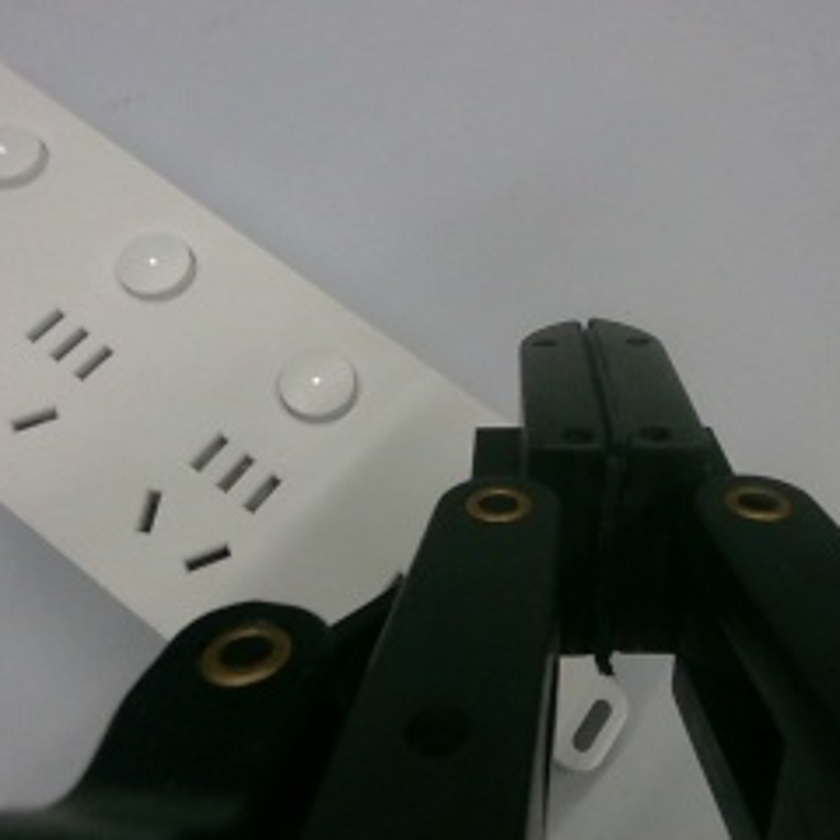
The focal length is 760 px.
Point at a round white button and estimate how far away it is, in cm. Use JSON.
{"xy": [155, 264], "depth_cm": 15.1}
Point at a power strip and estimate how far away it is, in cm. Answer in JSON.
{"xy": [222, 442], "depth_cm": 14.0}
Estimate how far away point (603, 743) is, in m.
0.149
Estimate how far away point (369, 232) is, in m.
0.196
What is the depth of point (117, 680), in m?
0.151
